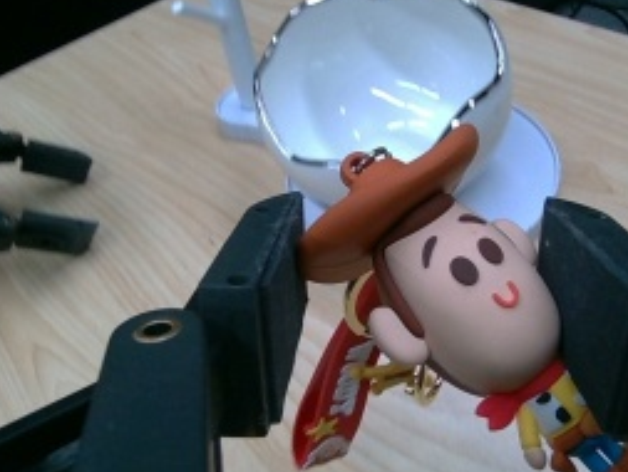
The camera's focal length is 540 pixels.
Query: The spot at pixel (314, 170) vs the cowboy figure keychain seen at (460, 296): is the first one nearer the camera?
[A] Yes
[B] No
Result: [B] No
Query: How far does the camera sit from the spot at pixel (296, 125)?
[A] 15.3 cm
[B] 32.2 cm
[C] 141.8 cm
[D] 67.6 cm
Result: [B] 32.2 cm
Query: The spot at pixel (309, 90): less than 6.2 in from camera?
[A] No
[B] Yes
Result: [A] No
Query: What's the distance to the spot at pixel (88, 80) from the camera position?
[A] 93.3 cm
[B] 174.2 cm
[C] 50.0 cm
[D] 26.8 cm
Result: [C] 50.0 cm
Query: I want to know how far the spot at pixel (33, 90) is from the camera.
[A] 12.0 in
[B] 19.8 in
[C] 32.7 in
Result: [B] 19.8 in
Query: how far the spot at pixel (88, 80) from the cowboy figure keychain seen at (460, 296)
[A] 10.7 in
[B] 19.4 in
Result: [B] 19.4 in
